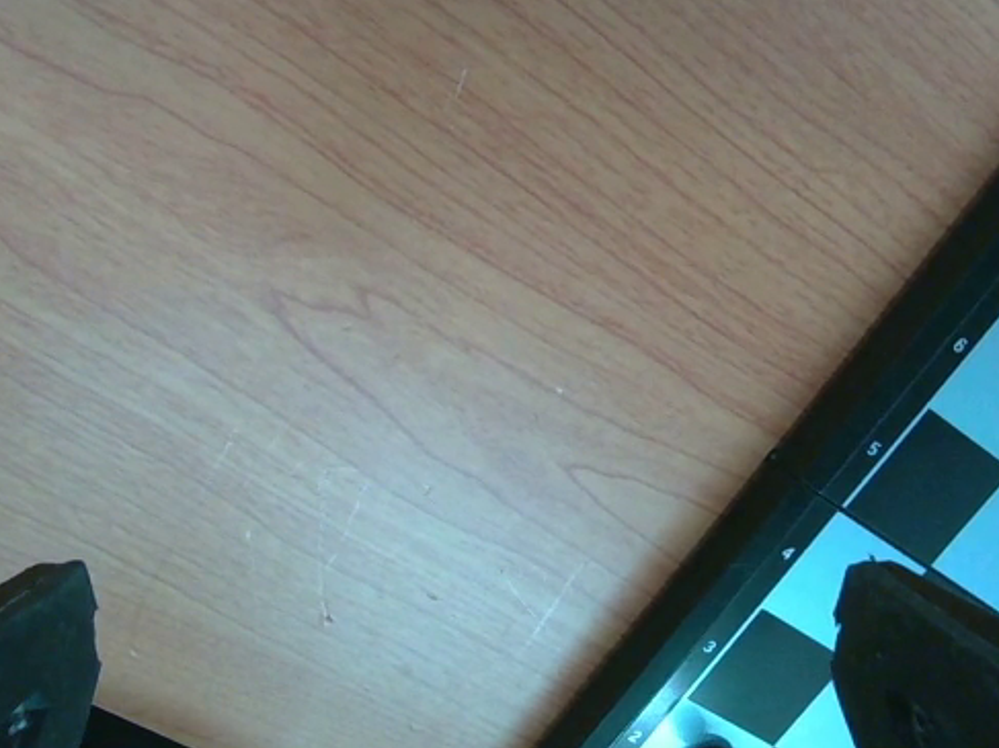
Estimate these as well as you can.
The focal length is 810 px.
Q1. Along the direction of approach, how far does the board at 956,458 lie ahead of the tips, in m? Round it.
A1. 0.09 meters

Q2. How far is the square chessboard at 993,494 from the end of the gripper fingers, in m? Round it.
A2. 0.17 meters

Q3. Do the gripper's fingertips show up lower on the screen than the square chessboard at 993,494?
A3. Yes

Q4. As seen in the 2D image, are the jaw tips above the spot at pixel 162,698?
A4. Yes

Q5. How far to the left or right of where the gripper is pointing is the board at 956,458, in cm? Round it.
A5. Right by 12 centimeters

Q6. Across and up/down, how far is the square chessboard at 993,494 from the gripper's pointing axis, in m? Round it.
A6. Right by 0.13 meters, down by 0.05 meters

